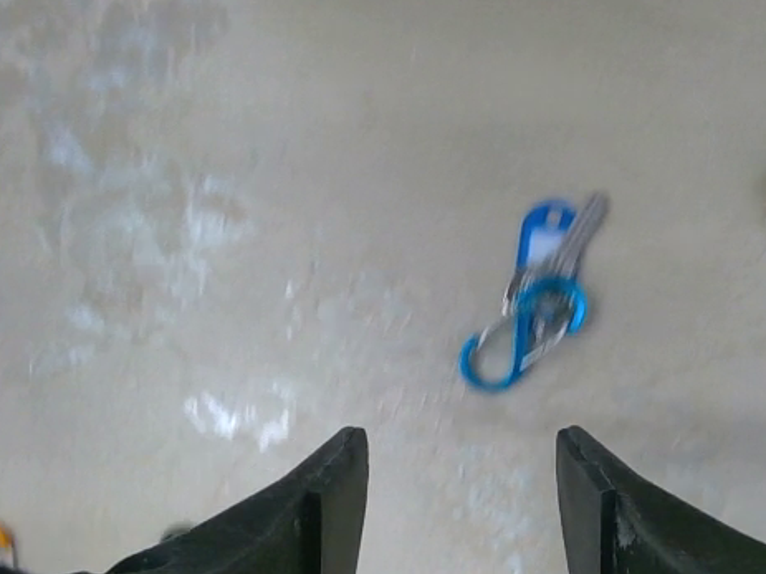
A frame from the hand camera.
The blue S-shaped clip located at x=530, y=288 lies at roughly 23.0 centimeters from the camera.
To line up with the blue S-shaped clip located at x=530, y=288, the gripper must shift right.
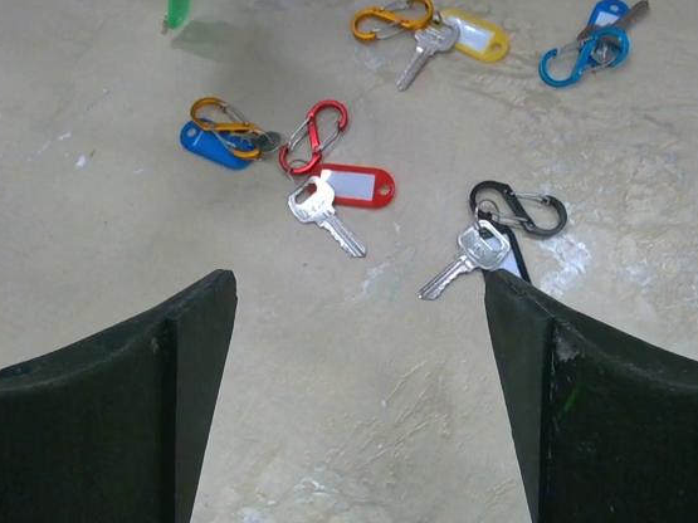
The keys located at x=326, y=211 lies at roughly 27.0 centimeters from the camera.
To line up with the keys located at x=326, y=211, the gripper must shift left.
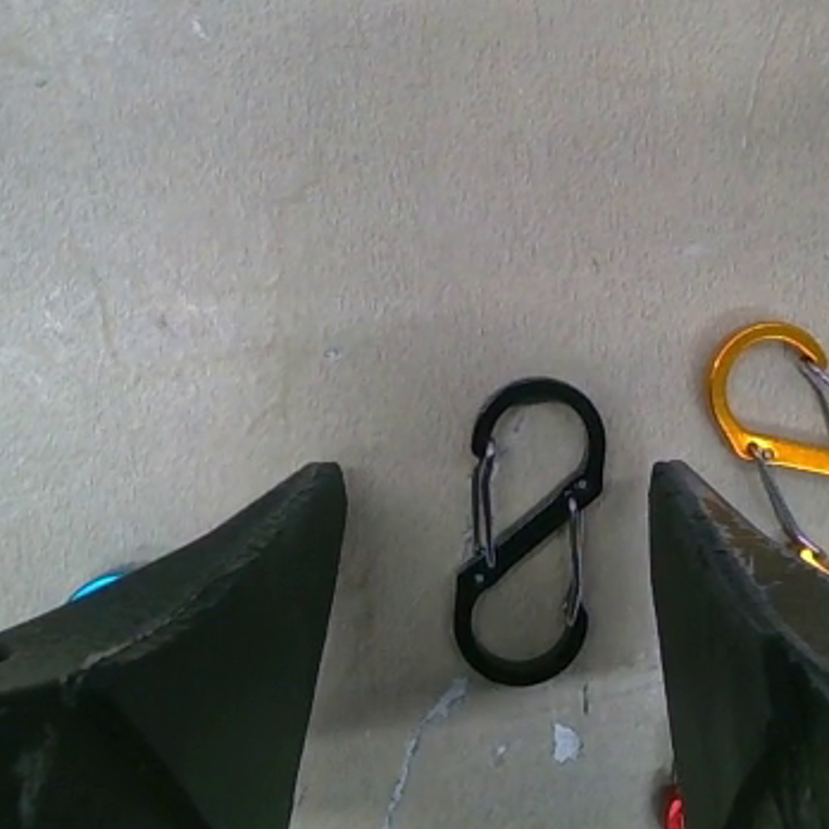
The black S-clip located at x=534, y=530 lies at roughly 15.4 centimeters from the camera.
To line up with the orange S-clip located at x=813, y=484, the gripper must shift right.
